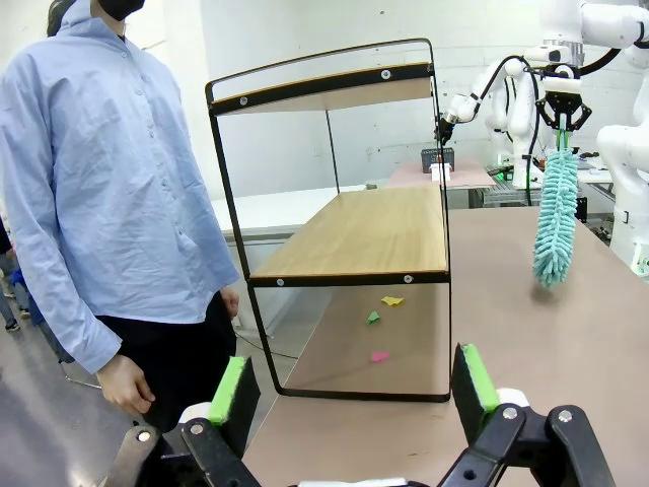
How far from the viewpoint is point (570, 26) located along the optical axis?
0.502 meters

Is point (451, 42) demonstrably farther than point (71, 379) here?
Yes

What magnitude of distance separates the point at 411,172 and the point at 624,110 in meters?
2.685

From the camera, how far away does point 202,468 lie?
0.263 ft

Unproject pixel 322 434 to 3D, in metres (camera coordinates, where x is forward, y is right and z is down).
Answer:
(0.355, -0.002, 0.195)

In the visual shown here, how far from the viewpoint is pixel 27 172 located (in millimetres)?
422

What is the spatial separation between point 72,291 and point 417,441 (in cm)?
52.3

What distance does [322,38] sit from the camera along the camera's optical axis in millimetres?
3203

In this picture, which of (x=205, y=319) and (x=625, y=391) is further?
(x=205, y=319)

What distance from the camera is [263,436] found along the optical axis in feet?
1.185

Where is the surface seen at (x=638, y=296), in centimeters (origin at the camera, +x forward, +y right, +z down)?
(45.6, 53.0, 7.9)

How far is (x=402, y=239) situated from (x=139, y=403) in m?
0.488

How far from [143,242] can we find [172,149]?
0.195 meters

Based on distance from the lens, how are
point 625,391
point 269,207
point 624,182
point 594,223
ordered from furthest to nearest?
point 594,223
point 269,207
point 624,182
point 625,391

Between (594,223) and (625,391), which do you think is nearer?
(625,391)

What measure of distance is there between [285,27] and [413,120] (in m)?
1.478

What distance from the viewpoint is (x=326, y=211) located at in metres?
0.591

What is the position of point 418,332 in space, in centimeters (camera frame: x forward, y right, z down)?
(51.3, 13.5, 11.9)

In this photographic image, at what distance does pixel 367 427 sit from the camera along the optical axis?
357mm

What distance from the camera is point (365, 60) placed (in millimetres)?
3208

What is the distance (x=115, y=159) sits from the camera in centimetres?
51.2

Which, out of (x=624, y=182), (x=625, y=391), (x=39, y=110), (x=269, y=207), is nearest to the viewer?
(x=625, y=391)

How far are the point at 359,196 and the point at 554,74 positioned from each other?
0.449m
